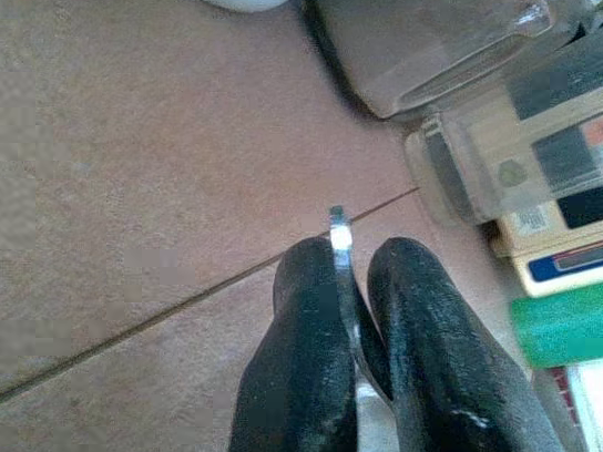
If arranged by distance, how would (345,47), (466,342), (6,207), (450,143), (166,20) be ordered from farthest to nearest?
(450,143), (345,47), (166,20), (6,207), (466,342)

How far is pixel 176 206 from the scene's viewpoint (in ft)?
0.439

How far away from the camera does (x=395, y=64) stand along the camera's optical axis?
21.8cm

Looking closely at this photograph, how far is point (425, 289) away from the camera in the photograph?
0.073m

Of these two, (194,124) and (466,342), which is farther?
(194,124)

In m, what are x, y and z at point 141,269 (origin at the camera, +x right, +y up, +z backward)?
(-0.042, -0.012, -0.118)

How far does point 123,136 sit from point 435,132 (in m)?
0.210

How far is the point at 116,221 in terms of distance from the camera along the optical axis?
4.63 inches

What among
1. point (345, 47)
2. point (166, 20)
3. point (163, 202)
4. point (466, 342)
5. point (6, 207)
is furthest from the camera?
point (345, 47)

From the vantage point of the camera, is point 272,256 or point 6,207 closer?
point 6,207

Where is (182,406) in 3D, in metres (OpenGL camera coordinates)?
(-0.030, -0.046, -0.114)

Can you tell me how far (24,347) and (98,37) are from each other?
88 mm

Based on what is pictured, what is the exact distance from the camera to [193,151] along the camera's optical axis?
146 millimetres

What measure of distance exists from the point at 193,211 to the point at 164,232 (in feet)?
0.045

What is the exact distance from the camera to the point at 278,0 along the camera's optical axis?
0.571ft

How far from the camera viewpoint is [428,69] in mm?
216

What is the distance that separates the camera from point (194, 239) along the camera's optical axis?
0.135m

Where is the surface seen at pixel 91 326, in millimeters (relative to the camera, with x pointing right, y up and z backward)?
(-48, -23, -104)

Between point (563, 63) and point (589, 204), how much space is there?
115 millimetres

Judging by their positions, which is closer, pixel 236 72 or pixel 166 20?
pixel 166 20

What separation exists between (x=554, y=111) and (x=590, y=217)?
9.9 centimetres

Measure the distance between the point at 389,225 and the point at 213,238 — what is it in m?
0.130

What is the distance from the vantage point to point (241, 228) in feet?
0.501
